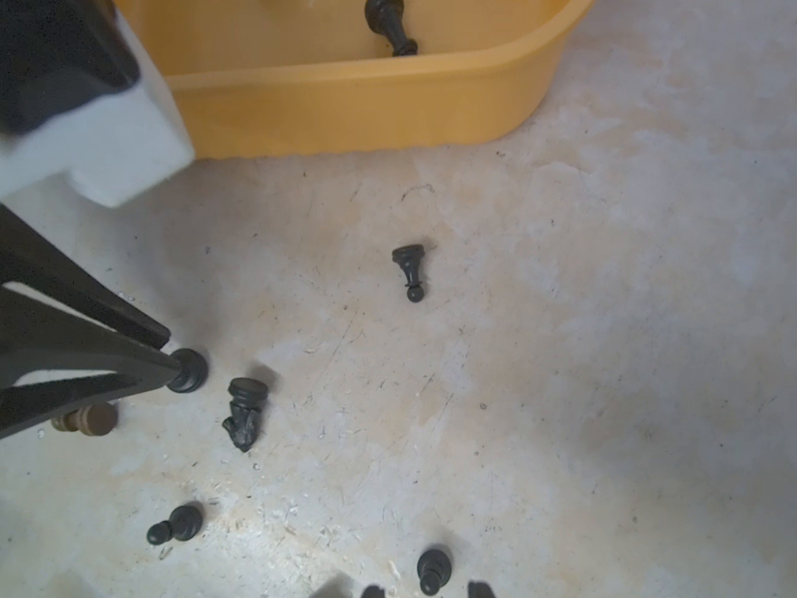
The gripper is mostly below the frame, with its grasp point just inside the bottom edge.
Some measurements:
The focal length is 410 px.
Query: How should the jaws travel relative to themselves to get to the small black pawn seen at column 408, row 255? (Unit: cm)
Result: left: 1.1 centimeters, up: 4.1 centimeters and forward: 12.4 centimeters
